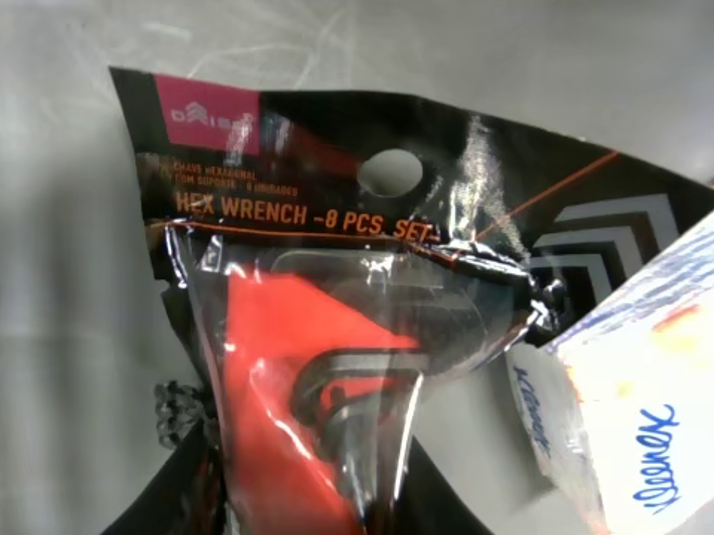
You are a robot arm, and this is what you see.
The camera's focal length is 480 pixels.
Query: Which side of the image centre is crowded by the white carton located at (644, 393), right or left?
(A) right
(B) left
Result: A
Query: Suppose the lens faces north horizontally: is the white carton located at (644, 393) more to the west or east of the image centre?
(A) east
(B) west
Result: A
